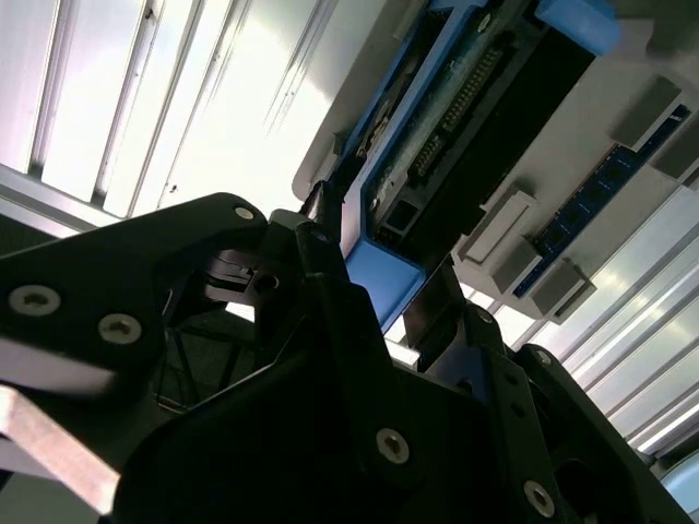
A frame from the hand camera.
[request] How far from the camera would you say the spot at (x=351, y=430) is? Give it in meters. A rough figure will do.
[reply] 0.06 meters
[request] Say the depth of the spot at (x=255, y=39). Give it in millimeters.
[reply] 236 millimeters
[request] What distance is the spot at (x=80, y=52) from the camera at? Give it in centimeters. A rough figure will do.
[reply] 24 centimeters
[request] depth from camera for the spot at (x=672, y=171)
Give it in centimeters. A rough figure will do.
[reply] 25 centimeters
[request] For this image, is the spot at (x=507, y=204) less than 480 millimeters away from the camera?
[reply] Yes
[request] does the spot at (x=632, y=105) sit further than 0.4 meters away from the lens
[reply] No
